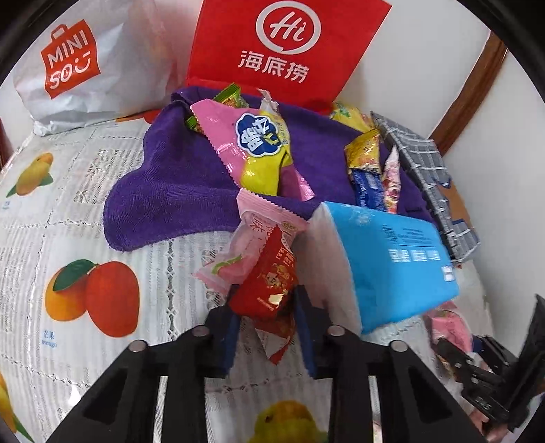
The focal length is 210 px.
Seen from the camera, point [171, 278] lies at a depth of 126 mm.
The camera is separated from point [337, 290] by 113 mm.
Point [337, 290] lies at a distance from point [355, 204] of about 148 mm.
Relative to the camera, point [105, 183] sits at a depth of 147 mm.
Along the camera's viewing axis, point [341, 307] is 107 mm out.
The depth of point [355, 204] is 235 mm.
